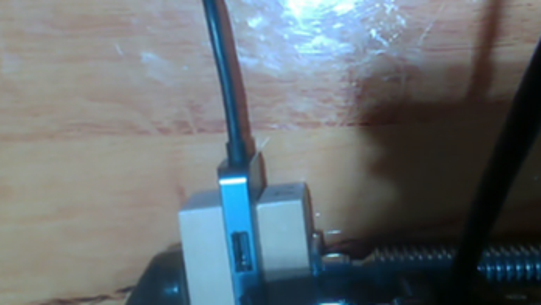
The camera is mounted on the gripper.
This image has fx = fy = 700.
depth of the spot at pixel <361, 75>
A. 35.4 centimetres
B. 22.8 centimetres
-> B
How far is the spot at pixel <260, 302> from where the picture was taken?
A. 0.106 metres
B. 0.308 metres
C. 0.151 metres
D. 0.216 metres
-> D
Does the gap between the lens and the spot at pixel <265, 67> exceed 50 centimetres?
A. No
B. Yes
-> A
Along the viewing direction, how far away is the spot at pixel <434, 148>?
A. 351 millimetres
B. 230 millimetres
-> B
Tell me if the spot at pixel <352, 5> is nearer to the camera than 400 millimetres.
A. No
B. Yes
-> B
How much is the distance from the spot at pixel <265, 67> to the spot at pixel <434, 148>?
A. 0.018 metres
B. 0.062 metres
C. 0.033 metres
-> B
